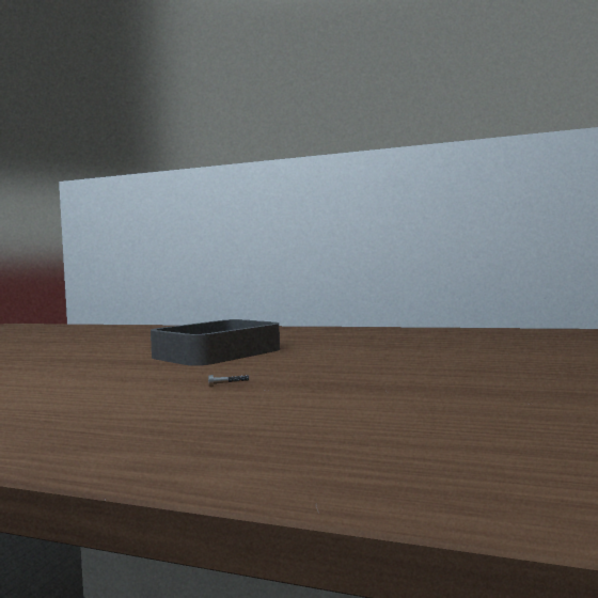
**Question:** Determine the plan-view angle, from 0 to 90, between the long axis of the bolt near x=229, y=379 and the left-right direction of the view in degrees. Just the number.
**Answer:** 13

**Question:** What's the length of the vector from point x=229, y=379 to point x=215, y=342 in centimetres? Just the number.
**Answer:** 12.3

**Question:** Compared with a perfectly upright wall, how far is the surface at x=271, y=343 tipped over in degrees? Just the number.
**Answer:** 0

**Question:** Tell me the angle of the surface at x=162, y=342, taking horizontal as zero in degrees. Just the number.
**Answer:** 90

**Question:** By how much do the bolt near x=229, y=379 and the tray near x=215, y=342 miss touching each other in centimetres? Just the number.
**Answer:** 10.8

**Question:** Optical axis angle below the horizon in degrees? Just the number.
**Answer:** 4

